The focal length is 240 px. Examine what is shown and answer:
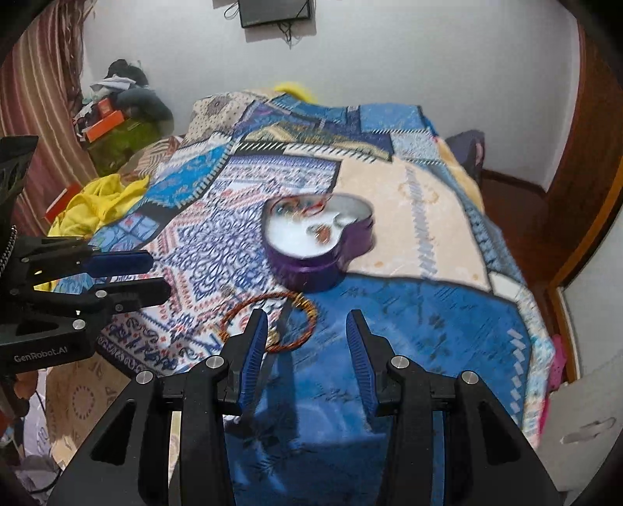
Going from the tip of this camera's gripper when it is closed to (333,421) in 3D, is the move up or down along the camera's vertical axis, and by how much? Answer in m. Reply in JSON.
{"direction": "down", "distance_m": 0.056}

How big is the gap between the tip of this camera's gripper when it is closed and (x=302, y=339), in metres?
0.028

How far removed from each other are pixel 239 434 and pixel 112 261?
139 millimetres

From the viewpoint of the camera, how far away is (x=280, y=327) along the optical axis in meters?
0.162

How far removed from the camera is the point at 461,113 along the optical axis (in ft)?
3.423

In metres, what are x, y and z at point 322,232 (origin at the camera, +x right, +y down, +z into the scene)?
(0.016, -0.020, 0.197)

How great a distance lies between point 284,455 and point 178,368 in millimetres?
91

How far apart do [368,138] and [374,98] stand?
863mm

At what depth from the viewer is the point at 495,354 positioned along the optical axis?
0.384 feet

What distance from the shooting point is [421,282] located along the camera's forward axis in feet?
0.552

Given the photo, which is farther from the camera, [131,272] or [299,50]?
[299,50]

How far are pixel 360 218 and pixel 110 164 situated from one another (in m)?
1.828

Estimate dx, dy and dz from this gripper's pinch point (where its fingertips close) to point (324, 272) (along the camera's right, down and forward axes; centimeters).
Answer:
(1.3, -2.6, 3.5)

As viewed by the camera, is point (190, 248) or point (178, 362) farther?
point (190, 248)

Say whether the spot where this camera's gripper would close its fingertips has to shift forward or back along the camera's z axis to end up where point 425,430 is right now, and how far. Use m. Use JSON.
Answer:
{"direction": "back", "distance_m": 0.083}

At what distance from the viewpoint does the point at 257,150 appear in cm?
34.0

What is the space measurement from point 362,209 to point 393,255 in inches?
1.87

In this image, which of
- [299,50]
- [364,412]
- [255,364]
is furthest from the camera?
[299,50]

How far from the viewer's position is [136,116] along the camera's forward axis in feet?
3.738

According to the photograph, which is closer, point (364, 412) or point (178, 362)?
point (364, 412)

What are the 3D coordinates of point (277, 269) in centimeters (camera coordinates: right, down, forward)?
(-1.9, 0.9, 17.8)

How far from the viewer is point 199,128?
580 mm

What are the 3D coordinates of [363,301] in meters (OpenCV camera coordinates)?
(0.043, 0.031, 0.164)

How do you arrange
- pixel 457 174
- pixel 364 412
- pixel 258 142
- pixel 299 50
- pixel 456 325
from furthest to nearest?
pixel 299 50
pixel 457 174
pixel 258 142
pixel 456 325
pixel 364 412

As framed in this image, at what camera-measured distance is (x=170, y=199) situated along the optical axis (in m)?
0.280

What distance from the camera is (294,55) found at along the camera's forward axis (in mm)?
1010

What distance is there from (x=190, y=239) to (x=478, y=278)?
0.923 feet
